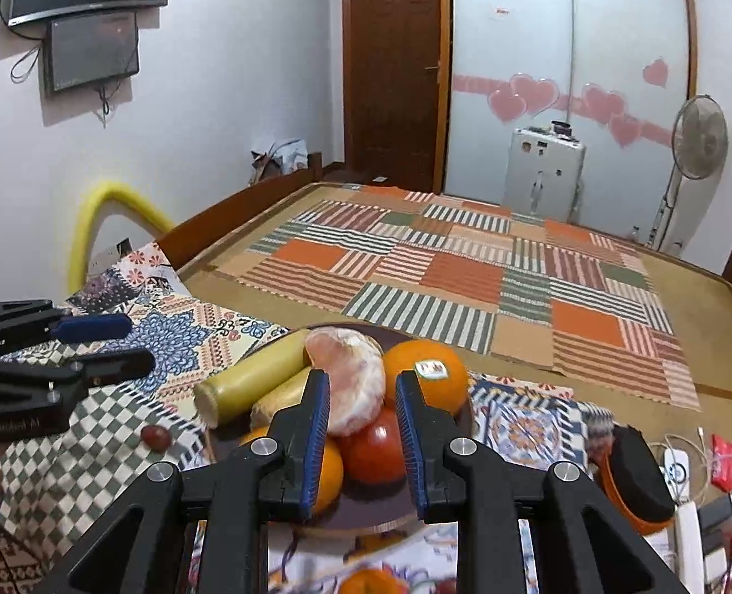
From where this photo was taken, how far away is the dark plate seen at (369, 519)?
=> 171 mm
Taking 400 mm as the threshold, is the peeled pomelo segment seen at (352, 375) beyond it from the camera?
=> No
Of the two, point (347, 96) and the tomato seen at (374, 447), which one is farther back?
=> Point (347, 96)
Report the depth value at the small tangerine seen at (369, 591).
=> 129 mm
What's the depth to point (462, 191)?
=> 2008 mm
Note to self: check how much farther point (532, 32) is from the camera than point (400, 216).
=> 217 mm
